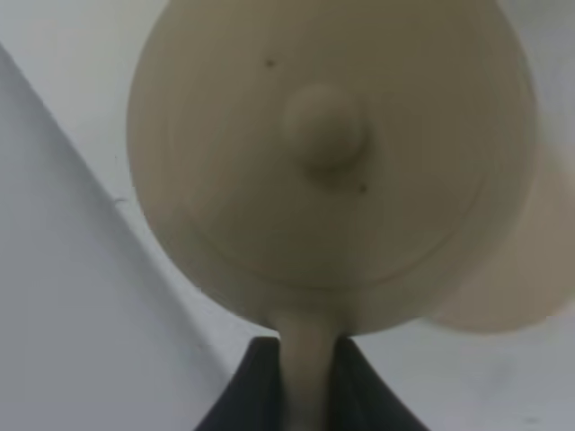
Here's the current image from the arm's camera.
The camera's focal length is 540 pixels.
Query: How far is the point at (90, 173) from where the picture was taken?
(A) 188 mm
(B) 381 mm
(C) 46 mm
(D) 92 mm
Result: B
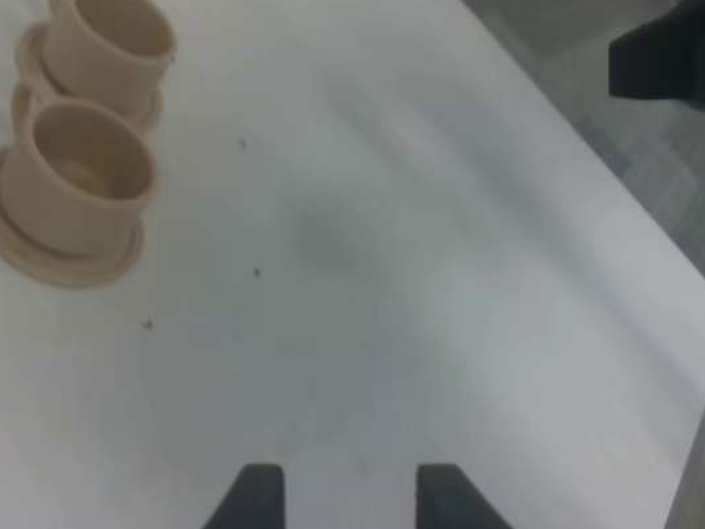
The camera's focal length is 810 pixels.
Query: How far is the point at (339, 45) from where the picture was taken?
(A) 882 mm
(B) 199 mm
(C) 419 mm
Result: C
